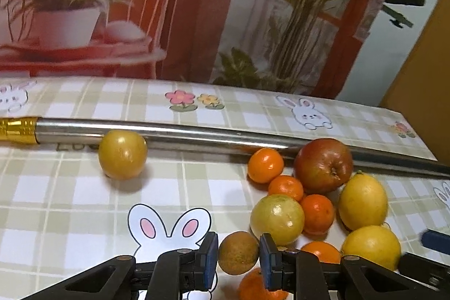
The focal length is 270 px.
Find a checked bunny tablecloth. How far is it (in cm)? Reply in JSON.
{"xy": [41, 189], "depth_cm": 20.6}
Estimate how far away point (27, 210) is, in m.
0.187
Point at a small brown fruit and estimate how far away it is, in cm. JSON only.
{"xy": [237, 248], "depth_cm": 13.8}
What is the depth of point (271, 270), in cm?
10.3
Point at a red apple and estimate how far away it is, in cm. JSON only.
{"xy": [323, 164], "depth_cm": 26.0}
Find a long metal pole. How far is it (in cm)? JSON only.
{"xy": [205, 137], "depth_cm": 27.9}
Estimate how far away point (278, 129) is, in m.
0.368
